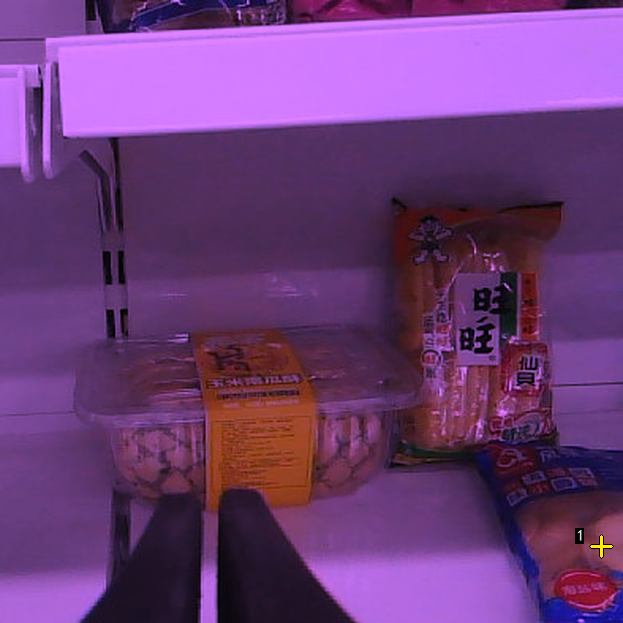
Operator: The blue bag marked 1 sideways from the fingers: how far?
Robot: Right by 22.2 cm.
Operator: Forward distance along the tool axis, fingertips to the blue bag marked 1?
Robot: Approximately 26.7 cm.
